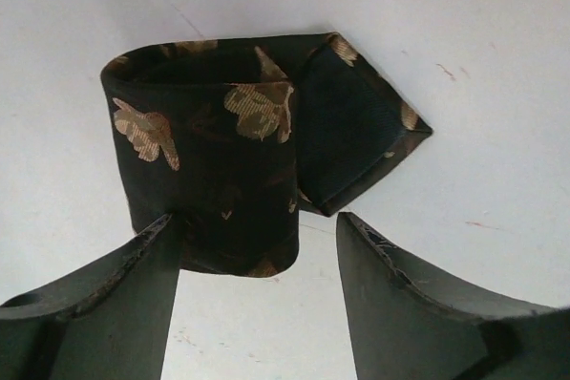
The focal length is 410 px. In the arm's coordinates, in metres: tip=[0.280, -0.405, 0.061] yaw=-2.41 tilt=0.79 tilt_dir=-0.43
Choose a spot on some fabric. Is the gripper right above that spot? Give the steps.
Fabric: pixel (263, 123)
Spot straight below the gripper: (258, 220)
Error right in the picture ≈ 0.008 m
Error up in the picture ≈ 0.036 m
Picture right, in the arm's axes = (cos(yaw), sin(yaw)) = (cos(-2.41), sin(-2.41)) = (-0.744, -0.668)
Picture up, in the arm's axes = (-sin(yaw), cos(yaw)) = (0.668, -0.744)
Move = error right × picture right + error up × picture up = 0.008 × (-0.744, -0.668) + 0.036 × (0.668, -0.744) = (0.018, -0.032) m
Goal = tip + move = (0.280, -0.405) + (0.018, -0.032) = (0.298, -0.437) m
Distance to move = √(0.018² + (-0.032)²) = 0.037 m
Lined up (within 0.02 m)? 0.037 ≥ 0.02, so no
